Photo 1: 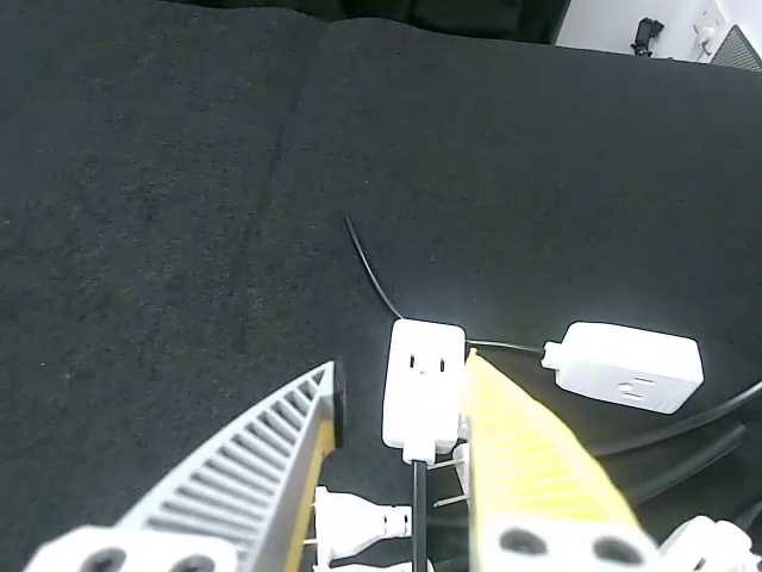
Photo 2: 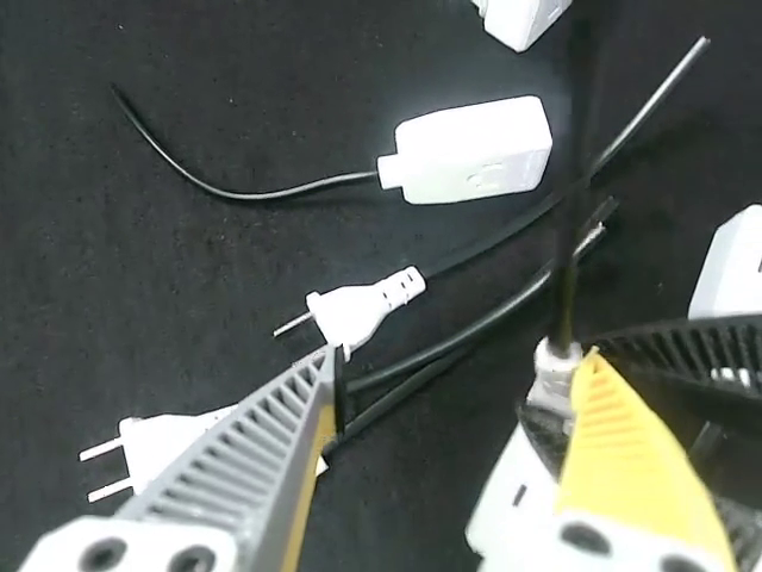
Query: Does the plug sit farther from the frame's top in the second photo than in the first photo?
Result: no
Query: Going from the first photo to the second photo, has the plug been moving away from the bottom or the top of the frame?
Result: the bottom
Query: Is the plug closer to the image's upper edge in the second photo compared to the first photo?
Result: yes
